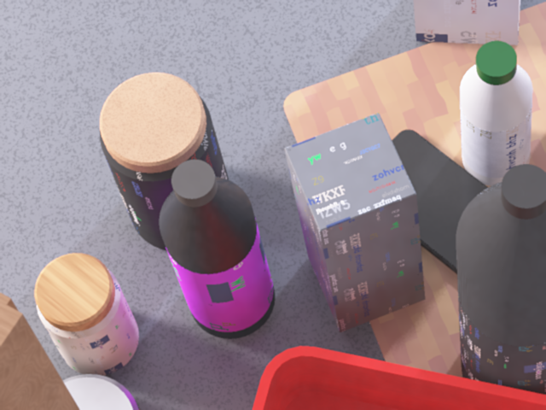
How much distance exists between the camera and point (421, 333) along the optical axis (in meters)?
1.432

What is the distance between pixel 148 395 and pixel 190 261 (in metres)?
0.162

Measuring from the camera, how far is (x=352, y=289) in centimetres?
137.5

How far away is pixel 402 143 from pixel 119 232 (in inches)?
9.40

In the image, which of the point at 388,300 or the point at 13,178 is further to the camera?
the point at 13,178

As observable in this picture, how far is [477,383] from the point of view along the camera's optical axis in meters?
1.324

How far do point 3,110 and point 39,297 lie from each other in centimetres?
25.0

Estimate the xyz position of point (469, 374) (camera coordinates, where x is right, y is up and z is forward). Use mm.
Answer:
(144, -124, 1366)

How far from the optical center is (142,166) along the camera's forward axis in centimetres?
135.1

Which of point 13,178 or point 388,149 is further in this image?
point 13,178

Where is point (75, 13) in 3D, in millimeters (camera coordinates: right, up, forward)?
(-169, 164, 1592)

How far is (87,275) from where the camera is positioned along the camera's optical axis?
136.7 cm

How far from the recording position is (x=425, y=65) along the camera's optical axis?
153.3 centimetres

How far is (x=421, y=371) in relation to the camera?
4.370ft

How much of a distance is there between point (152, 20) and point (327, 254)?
1.189 ft

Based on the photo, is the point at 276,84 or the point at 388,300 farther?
the point at 276,84

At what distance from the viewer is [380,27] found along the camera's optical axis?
155.4 cm
